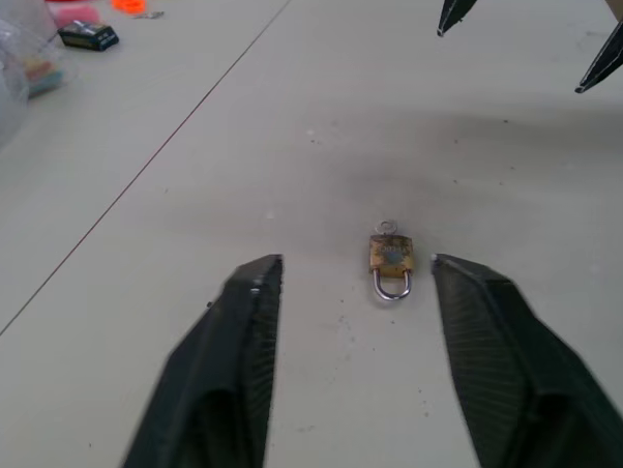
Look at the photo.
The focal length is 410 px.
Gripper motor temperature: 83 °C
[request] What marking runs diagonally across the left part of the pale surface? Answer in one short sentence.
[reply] A thin, dark red line runs diagonally across it.
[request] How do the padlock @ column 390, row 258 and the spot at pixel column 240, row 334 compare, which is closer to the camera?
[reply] the spot at pixel column 240, row 334
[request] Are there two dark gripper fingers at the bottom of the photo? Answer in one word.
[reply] Yes
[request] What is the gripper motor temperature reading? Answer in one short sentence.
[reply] The gripper motor temperature is 83 °C.
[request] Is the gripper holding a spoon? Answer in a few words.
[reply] No, it isn't.
